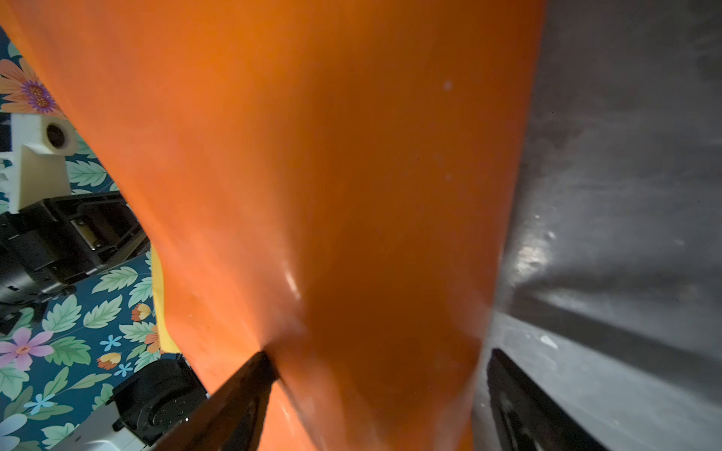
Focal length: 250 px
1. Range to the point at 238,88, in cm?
4.7cm.
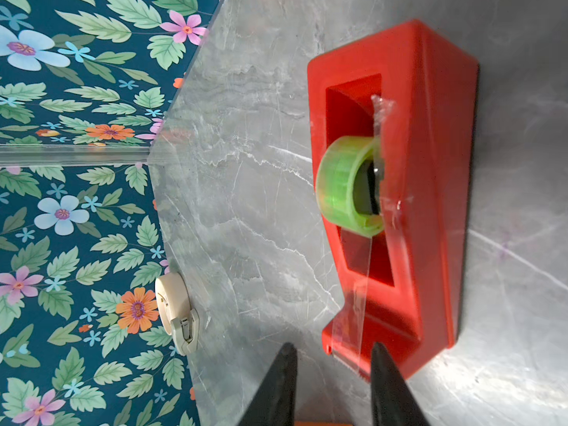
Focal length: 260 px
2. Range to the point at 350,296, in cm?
14.0cm.
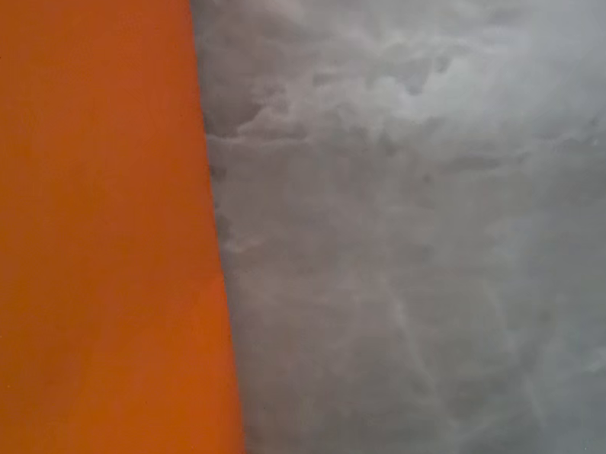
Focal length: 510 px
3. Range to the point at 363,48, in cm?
8.8cm.
